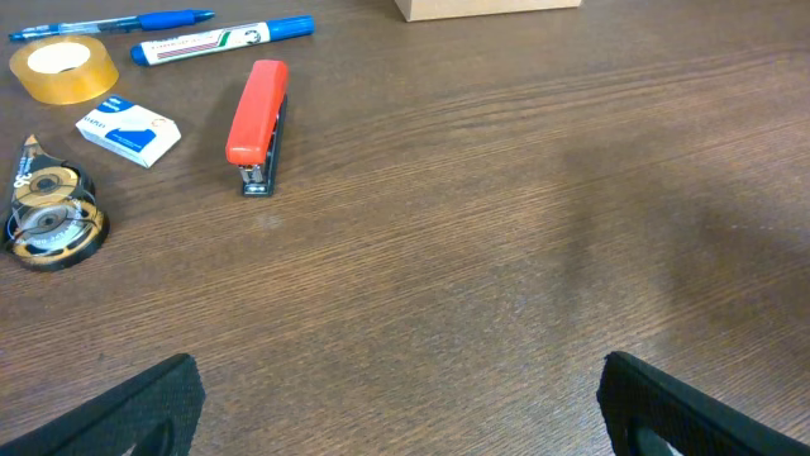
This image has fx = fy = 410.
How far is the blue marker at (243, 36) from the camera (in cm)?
30.6
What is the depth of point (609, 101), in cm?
33.9
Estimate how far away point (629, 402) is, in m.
0.084
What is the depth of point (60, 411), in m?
0.175
